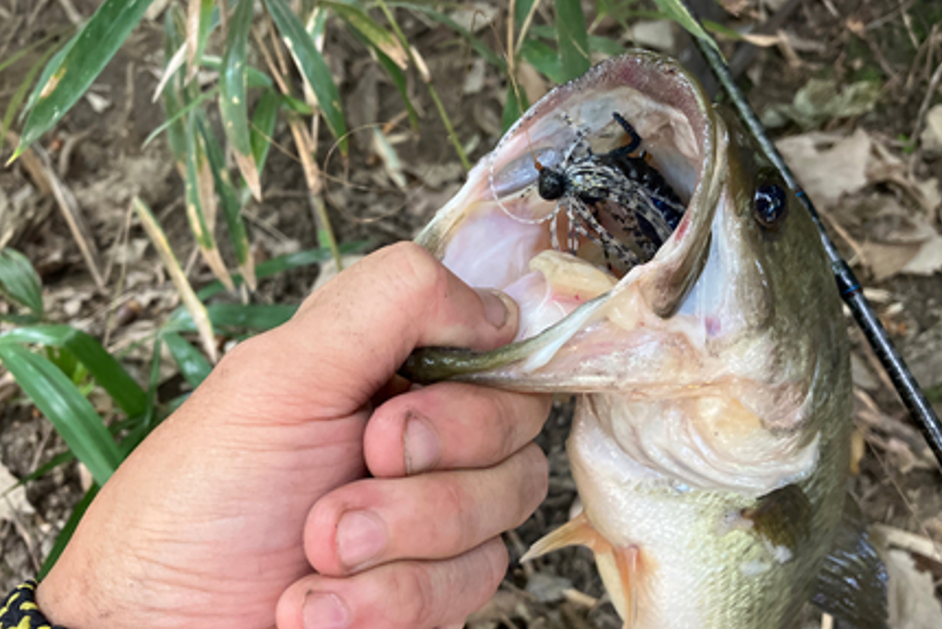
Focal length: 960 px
Is the spot at pixel 544,288 nearer to the camera than the bamboo leaf located at 239,90, or the other way round?
the spot at pixel 544,288
i need the depth for the black fishing lure located at 614,196
28.4 cm
Give me the range from the camera to the spot at pixel 406,435.
29.3 cm
What's the length of the vector from the black fishing lure located at 614,196 to the spot at pixel 406,435?
9.5 cm
How far back from the lens is the spot at pixel 342,529?
28.6 cm
Distance of the spot at pixel 478,421 from the lens?
30.7 cm
